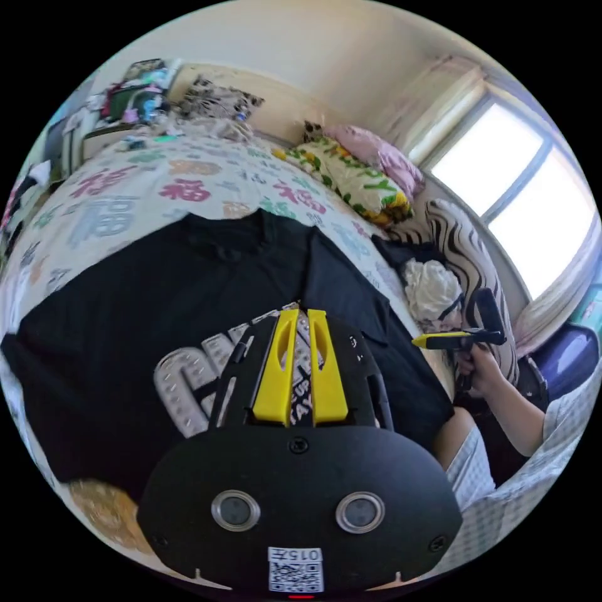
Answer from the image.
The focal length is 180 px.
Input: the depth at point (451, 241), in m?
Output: Relative to the camera, point (451, 241) sits at a depth of 0.620 metres.
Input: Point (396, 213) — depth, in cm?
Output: Point (396, 213) appears at a camera distance of 96.1 centimetres.
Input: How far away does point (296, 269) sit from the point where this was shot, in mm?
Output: From the lens, point (296, 269) is about 338 millimetres away.
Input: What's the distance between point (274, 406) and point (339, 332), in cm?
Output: A string stretched from point (274, 406) to point (339, 332) would measure 5.5 centimetres.
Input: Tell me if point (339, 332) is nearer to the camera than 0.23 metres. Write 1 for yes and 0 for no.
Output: 1
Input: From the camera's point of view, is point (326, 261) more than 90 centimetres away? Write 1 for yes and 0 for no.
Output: 0
